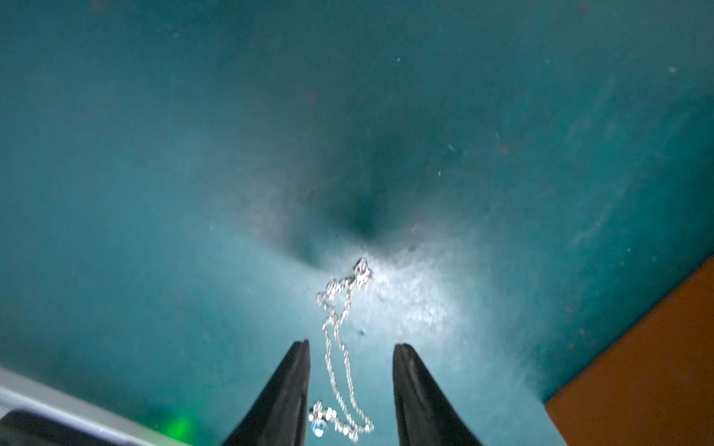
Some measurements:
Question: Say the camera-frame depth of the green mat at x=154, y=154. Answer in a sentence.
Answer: In camera coordinates, the green mat at x=154, y=154 has a depth of 10.9 centimeters.

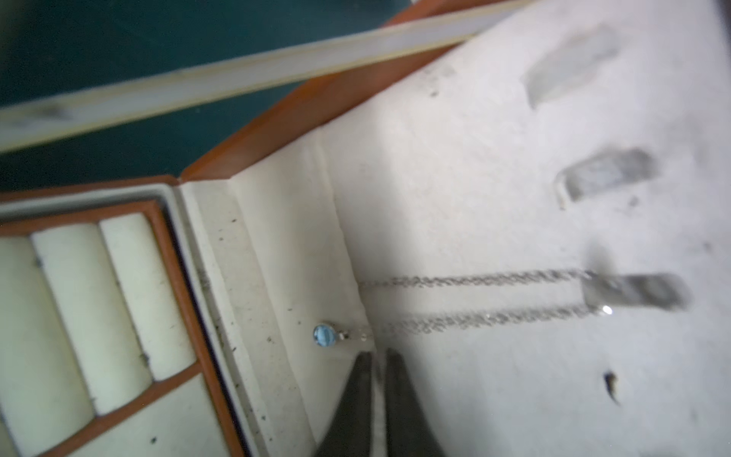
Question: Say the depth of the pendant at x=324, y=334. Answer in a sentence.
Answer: In camera coordinates, the pendant at x=324, y=334 has a depth of 10.5 centimeters.

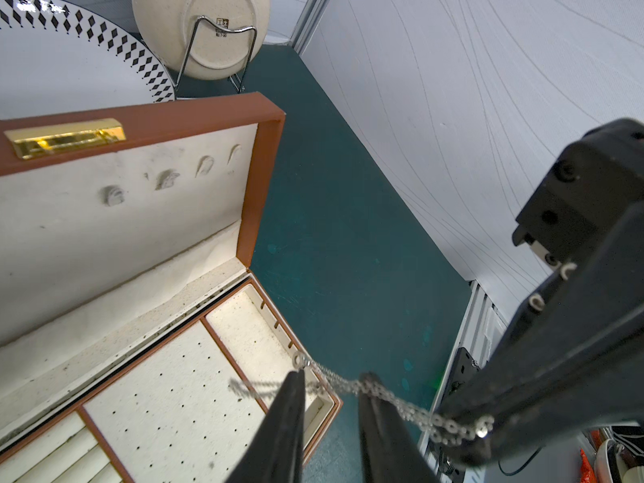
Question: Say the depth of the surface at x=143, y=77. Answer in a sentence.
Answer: In camera coordinates, the surface at x=143, y=77 has a depth of 37.5 centimeters.

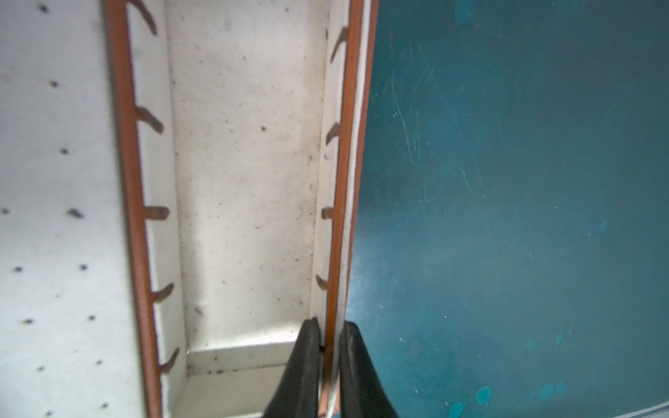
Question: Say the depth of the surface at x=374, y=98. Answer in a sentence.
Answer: In camera coordinates, the surface at x=374, y=98 has a depth of 13.1 centimeters.

